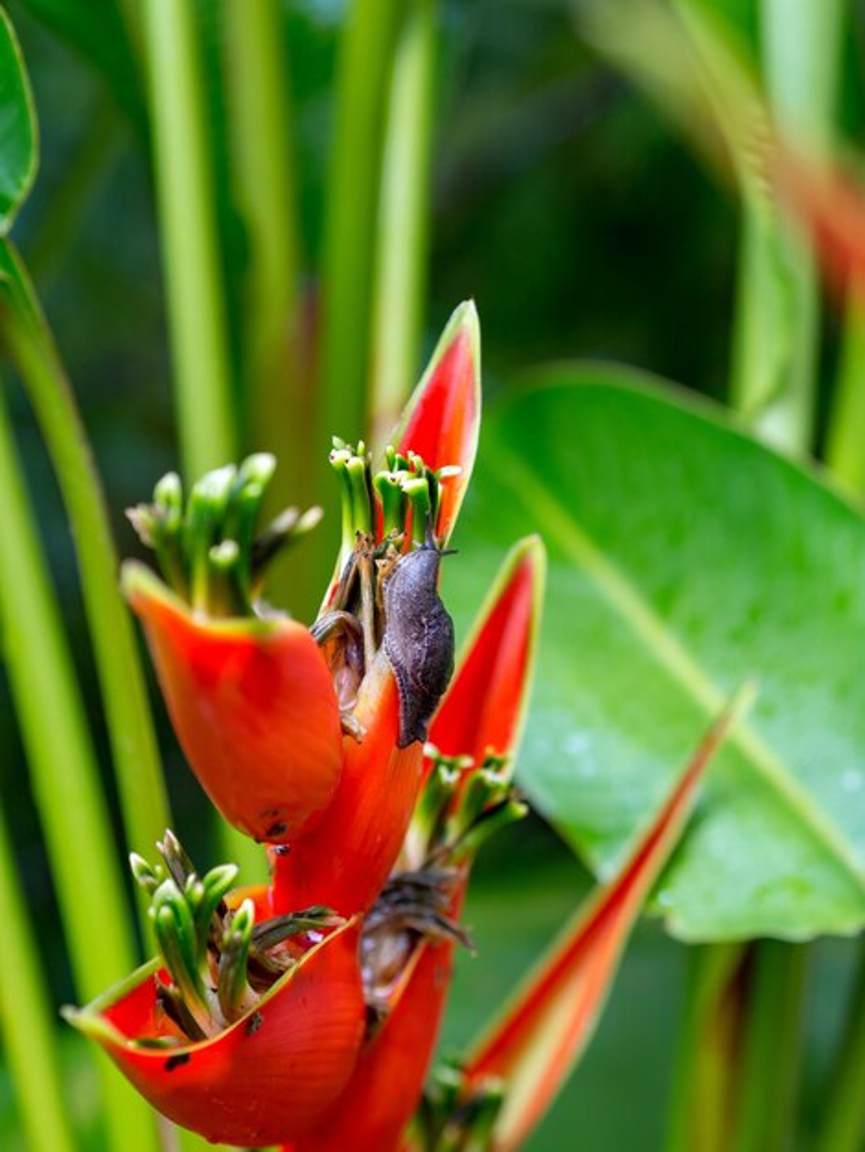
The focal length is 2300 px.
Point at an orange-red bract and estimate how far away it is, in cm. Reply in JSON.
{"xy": [249, 1053], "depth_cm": 41.8}
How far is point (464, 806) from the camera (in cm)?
49.9
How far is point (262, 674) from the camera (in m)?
0.393
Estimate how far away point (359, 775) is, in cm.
43.2
